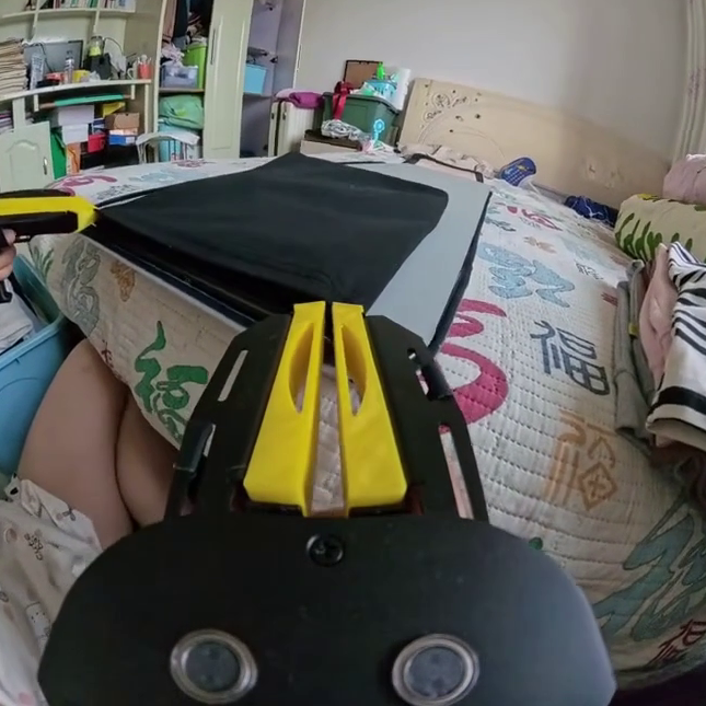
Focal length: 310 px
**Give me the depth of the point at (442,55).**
327 centimeters

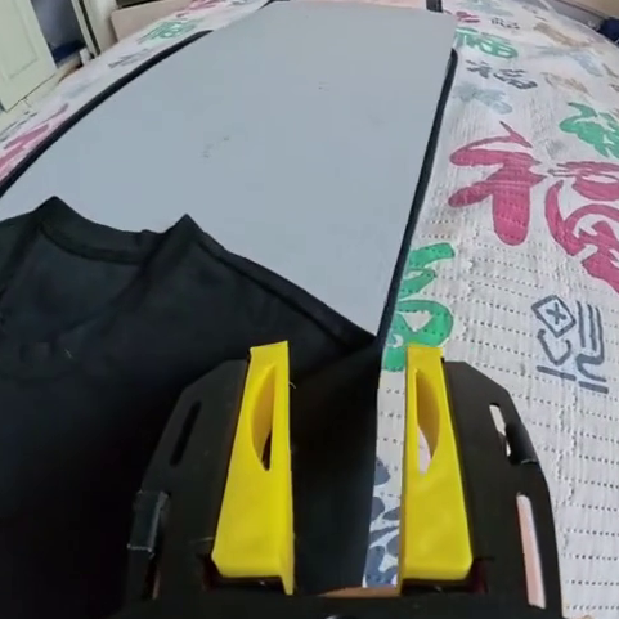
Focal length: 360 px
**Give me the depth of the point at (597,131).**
71 centimeters

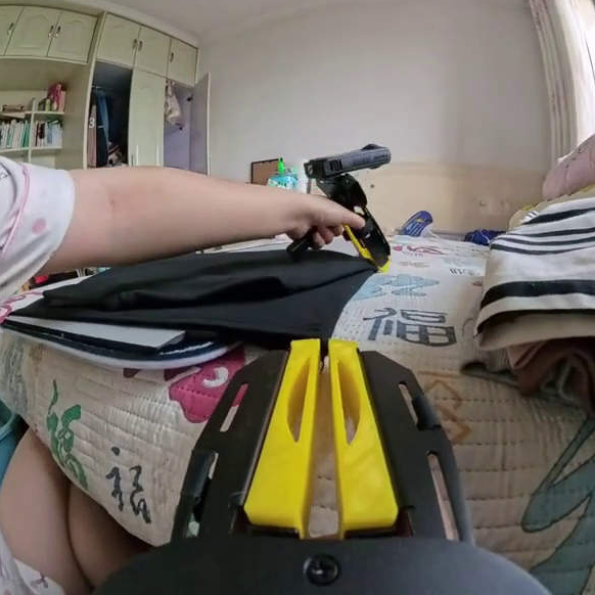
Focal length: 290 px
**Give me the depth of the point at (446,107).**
402 centimeters

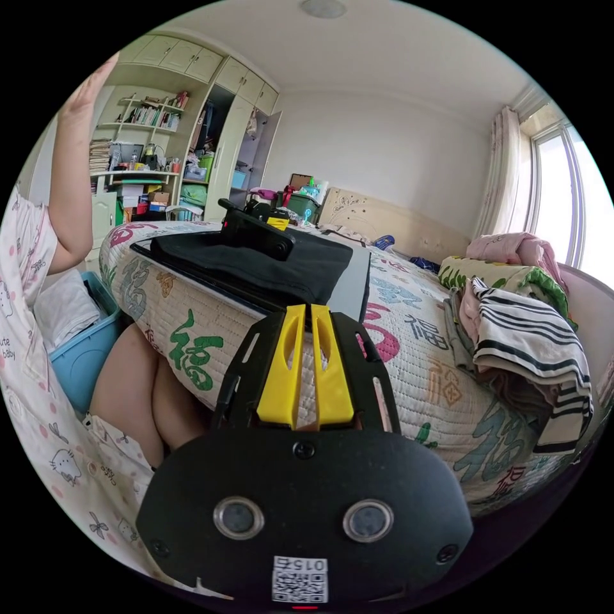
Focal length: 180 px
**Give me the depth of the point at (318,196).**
453 centimeters

